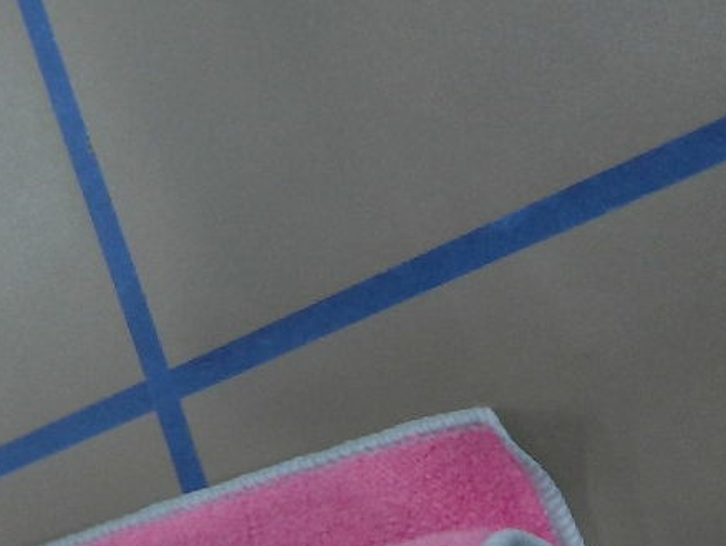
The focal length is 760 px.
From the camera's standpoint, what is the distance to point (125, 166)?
258mm

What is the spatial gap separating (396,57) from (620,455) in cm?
12.3

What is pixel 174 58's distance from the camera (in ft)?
0.815

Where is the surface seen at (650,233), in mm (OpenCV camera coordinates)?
(72, -10, 186)

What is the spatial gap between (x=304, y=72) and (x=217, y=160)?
1.56 inches

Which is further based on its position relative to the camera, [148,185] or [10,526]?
[10,526]

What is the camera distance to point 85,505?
0.885 feet

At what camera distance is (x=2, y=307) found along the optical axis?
28.4 centimetres

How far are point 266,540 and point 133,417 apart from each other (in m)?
0.061

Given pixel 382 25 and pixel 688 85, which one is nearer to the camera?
pixel 688 85

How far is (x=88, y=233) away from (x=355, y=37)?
11.5 cm

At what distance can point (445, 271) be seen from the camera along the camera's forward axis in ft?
0.690

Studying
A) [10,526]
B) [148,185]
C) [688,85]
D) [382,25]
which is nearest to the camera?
[688,85]

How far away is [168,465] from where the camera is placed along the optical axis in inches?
9.99

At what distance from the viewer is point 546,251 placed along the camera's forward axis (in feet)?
0.649

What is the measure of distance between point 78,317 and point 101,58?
0.287ft

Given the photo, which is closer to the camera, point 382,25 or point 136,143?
point 382,25

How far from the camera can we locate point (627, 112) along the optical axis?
0.187m

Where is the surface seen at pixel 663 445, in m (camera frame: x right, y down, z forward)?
(0.075, 0.043, 0.187)

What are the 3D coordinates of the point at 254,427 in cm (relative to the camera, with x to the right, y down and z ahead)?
(-3.3, 4.7, 23.9)

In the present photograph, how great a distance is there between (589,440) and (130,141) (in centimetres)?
17.1

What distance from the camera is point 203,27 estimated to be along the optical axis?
0.798 ft

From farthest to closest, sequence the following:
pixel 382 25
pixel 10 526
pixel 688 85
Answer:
pixel 10 526 → pixel 382 25 → pixel 688 85
